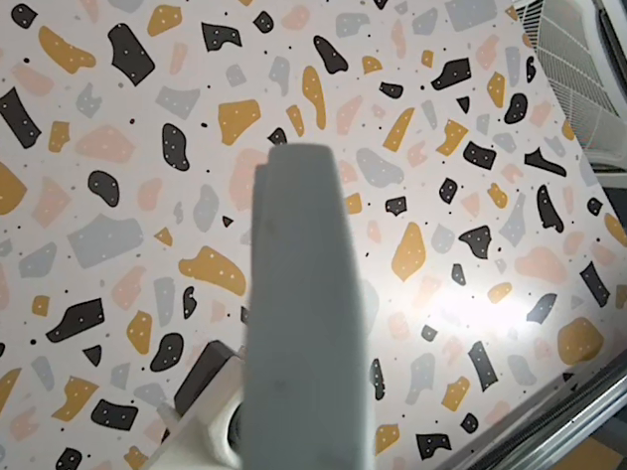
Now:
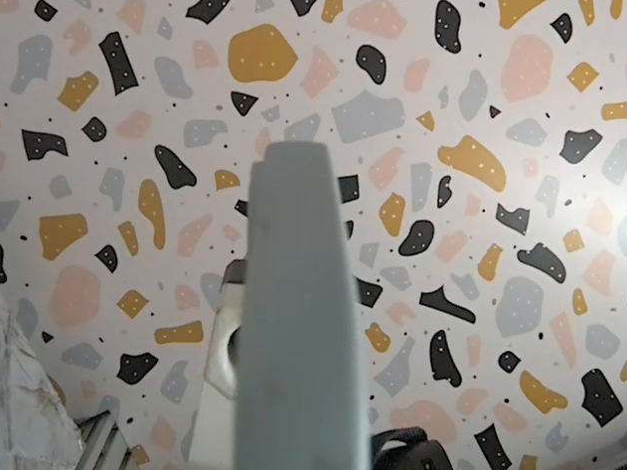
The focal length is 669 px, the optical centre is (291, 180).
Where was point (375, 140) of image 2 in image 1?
[115, 262]
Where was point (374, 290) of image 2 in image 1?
[129, 412]
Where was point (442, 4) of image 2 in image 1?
[167, 127]
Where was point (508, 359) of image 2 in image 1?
hidden
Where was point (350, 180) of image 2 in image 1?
[93, 304]
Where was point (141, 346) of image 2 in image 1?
out of view
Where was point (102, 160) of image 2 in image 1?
out of view
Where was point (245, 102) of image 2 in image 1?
out of view
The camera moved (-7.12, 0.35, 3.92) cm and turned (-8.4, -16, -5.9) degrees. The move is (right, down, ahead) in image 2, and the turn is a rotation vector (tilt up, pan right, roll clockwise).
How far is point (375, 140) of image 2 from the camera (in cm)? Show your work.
In image 1: (115, 262)
Lens distortion: small, but non-square pixels can throw off triangulation
Depth: about 67.3 cm
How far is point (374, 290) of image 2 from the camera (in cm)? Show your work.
In image 1: (129, 412)
Lens distortion: small, but non-square pixels can throw off triangulation
Depth: about 69.7 cm
